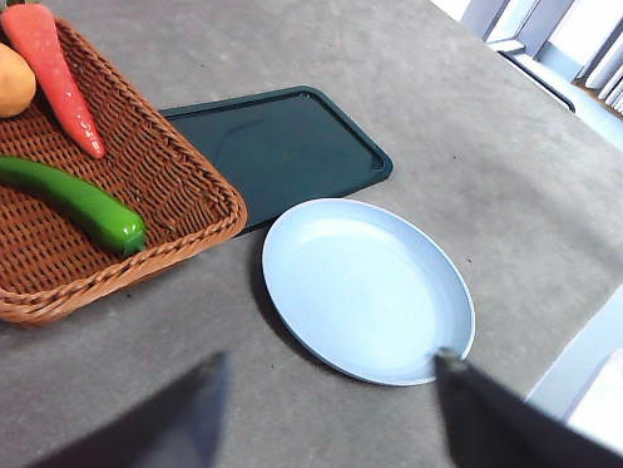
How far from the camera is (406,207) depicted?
62.3 cm

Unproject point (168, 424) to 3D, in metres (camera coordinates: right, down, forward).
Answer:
(-0.024, 0.032, 0.094)

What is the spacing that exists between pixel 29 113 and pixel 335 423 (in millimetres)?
364

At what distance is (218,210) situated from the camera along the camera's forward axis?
44.6cm

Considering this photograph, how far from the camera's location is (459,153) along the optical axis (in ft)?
2.440

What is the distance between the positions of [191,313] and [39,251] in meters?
0.113

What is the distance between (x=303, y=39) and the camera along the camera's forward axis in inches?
31.65

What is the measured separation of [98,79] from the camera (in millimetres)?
500

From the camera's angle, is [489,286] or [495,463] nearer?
[495,463]

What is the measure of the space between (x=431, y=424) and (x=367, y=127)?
0.391m

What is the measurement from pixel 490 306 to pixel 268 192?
0.247 meters

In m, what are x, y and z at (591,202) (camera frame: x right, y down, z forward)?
(0.388, -0.044, 0.781)

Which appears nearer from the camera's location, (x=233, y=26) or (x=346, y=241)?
(x=346, y=241)

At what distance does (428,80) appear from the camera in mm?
855

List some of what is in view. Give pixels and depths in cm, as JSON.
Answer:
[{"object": "pepper", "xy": [41, 188], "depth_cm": 41.9}, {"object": "blue plate", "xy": [369, 291], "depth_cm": 51.0}, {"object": "carrot", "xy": [47, 52], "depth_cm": 48.3}, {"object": "dark tray", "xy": [280, 146], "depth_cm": 61.0}, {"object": "basket", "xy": [192, 178], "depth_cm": 45.9}]

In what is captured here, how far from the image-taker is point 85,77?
50.5 centimetres

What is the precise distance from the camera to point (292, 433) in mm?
392

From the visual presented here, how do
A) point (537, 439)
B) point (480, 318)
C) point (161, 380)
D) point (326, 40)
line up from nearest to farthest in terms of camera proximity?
point (537, 439), point (161, 380), point (480, 318), point (326, 40)
